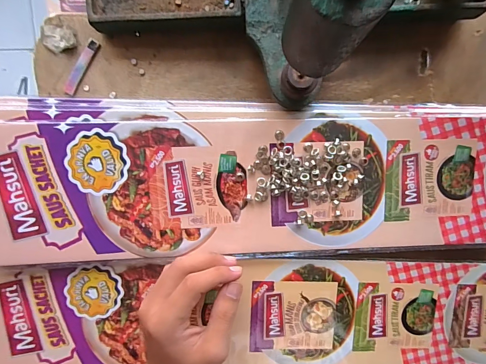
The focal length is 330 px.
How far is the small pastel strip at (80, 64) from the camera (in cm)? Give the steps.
Opposite edges: (95, 40), (66, 94)
Real size ≈ 5.7 cm
Size in pixels = sqrt((95 - 66)^2 + (94 - 40)^2) = 61 px
Depth = focal length * real size / size in pixels = 330 * 5.7 / 61 = 30.8 cm
